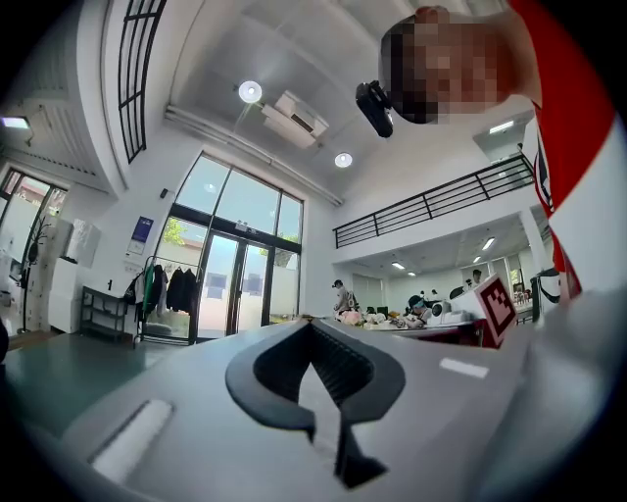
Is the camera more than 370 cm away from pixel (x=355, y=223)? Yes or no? Yes
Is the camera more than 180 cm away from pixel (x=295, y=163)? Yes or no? Yes
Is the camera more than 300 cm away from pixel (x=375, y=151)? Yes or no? Yes
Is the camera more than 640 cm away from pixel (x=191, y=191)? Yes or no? No
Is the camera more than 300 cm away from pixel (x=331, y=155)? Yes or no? Yes
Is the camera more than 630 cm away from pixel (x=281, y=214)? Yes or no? No
